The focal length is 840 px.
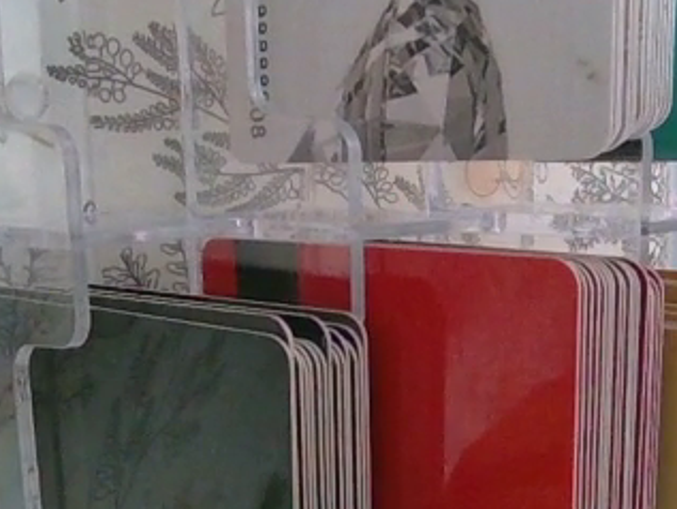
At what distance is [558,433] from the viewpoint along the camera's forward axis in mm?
84

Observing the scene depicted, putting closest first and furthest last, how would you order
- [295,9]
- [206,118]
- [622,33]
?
[622,33] → [295,9] → [206,118]

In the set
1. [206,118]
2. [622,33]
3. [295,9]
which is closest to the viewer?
[622,33]

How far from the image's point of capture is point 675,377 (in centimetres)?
9.3

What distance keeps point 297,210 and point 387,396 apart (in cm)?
6.4

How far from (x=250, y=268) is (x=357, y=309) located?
0.059ft

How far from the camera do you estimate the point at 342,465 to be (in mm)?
91

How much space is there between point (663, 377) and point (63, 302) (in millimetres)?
73

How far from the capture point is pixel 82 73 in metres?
0.13

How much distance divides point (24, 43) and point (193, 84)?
0.03m

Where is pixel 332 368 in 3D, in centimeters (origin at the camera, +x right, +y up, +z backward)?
(-0.1, -1.2, -9.0)

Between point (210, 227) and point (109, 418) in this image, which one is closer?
point (109, 418)

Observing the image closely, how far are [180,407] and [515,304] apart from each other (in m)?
0.04

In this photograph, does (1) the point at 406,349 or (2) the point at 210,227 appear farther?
(2) the point at 210,227

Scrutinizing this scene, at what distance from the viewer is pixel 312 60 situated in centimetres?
10.6

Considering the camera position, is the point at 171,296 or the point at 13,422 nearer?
the point at 171,296

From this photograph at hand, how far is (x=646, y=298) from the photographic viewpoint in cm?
8.7

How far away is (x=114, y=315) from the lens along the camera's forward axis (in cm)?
10.0

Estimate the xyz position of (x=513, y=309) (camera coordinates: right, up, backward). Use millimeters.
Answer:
(18, -6, -86)

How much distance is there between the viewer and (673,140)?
10.2cm

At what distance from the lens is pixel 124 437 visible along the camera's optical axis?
10.1 cm

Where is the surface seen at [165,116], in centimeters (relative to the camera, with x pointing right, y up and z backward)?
(-2.8, 2.2, -13.8)

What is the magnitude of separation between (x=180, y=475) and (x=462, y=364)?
35mm
